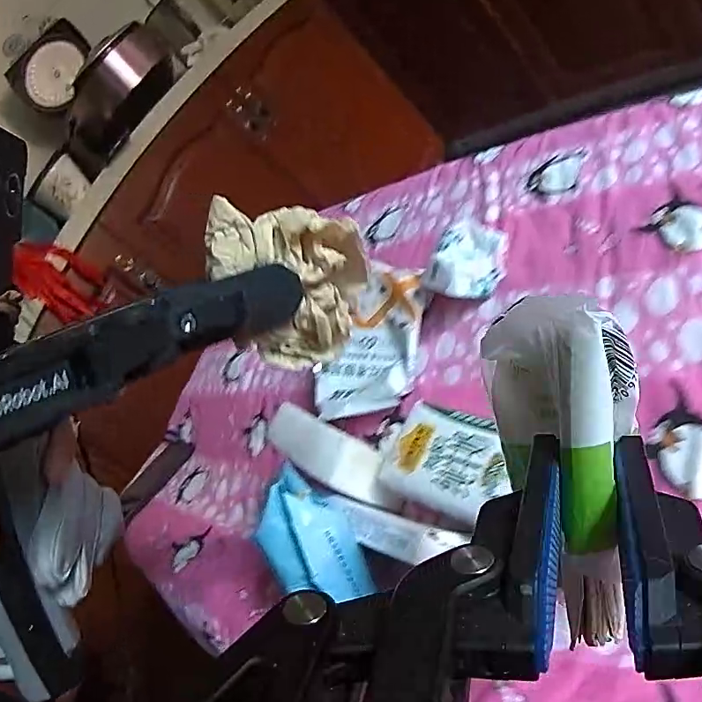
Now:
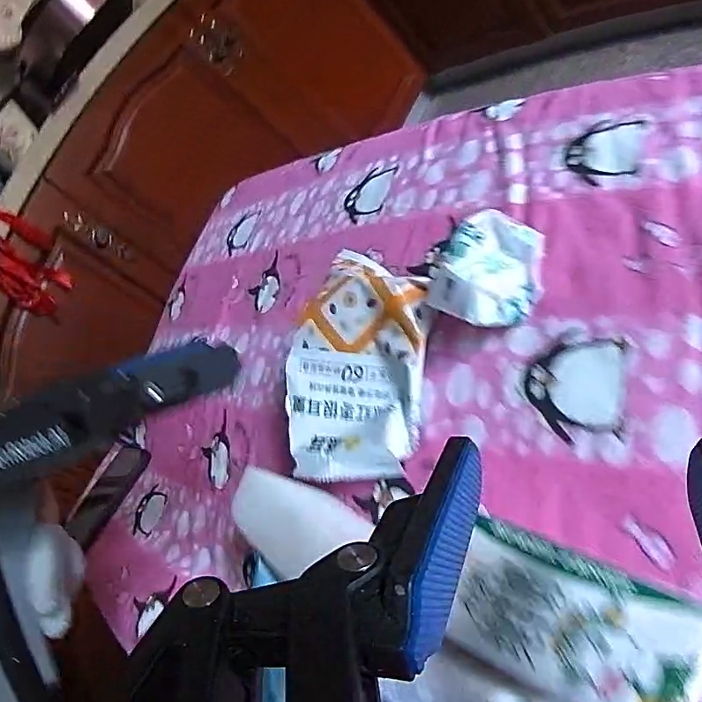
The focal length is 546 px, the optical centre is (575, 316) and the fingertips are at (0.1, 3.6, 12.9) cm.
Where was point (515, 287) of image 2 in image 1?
[485, 271]
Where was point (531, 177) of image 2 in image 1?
[503, 200]
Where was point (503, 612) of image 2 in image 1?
[451, 466]
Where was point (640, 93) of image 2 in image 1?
[585, 133]
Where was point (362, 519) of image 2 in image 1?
[368, 449]
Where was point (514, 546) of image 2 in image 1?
[466, 422]
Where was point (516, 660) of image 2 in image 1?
[457, 497]
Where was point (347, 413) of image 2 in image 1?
[361, 371]
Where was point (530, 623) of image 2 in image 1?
[468, 468]
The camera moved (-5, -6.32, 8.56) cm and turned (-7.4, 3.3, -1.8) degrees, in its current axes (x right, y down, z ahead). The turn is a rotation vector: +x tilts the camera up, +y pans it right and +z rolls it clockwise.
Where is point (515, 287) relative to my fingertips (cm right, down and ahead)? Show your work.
In image 1: (485, 271)
Lens distortion: small
Corrected for the turn = (485, 271) rotated by (7.4, -3.3, 1.8) degrees = (453, 194)
Disparity in y = 194 − 287 = -93 px
Pixels from centre = 194 − 316 = -122 px
Depth = (focal length × move down − pixels from centre × move ahead) ÷ disparity = (546 × (-6.32) − (-122) × 8.56) ÷ (-93) = (-3450.72 − (-1044.32)) ÷ (-93) = -2406.4 ÷ (-93) = 25.9 cm
Right of the camera = (x − centre x) × depth ÷ focal length = (515 − 575) × 25.9 ÷ 546 = -2.8 cm
Down from the camera = (y − centre y) × depth ÷ focal length = (287 − 316) × 25.9 ÷ 546 = -1.4 cm
Offset = (right, down, depth) − fingertips = (-2.8, -1.4, 25.9) − (0.1, 3.6, 12.9) = (-2.9, -5.0, 13.0) cm
Is that point where the fingertips would close? no
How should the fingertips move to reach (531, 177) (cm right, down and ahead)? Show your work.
In image 1: (503, 200)
Lens distortion: small
Corrected for the turn = (503, 200) rotated by (7.4, -3.3, 1.8) degrees = (472, 119)
Disparity in x = 472 − 531 = -59 px
Pixels from centre = 472 − 575 = -103 px
Depth = (focal length × move right − pixels from centre × move ahead) ÷ disparity = (546 × (-5) − (-103) × 8.56) ÷ (-59) = (-2730 − (-881.68)) ÷ (-59) = -1848.32 ÷ (-59) = 31.3 cm
Right of the camera ≈ -2.6 cm
Down from the camera ≈ -8.2 cm
Offset = (right, down, depth) − fingertips = (-2.6, -8.2, 31.3) − (0.1, 3.6, 12.9) = (-2.7, -11.8, 18.4) cm
Is that point where the fingertips would close? no
